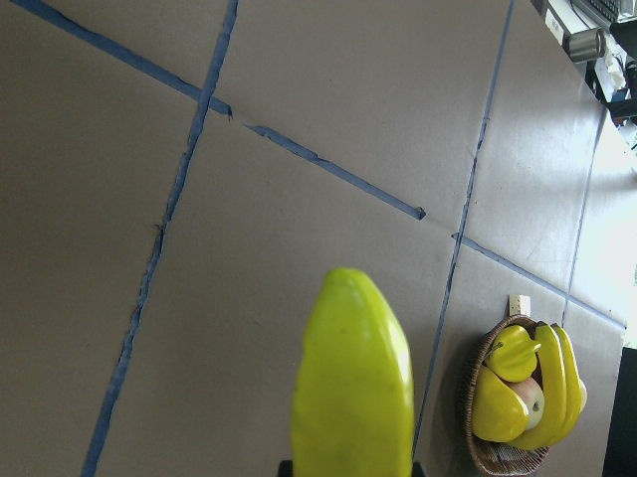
Could you estimate how far point x=598, y=425 is from the camera? In centimetres, please.
105.5 cm
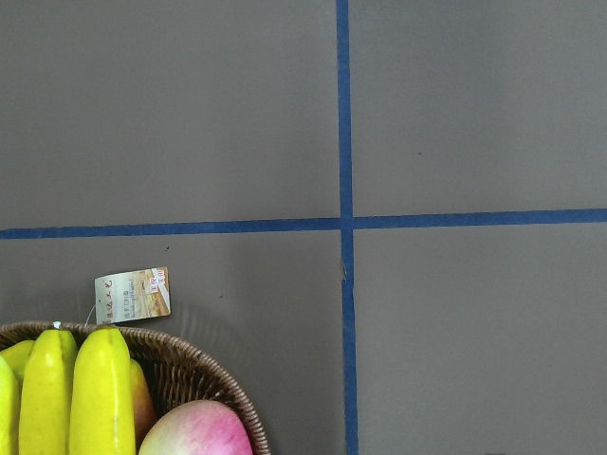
Could you estimate how far point x=31, y=324 is from the camera? In centimetres, please.
35.7 cm
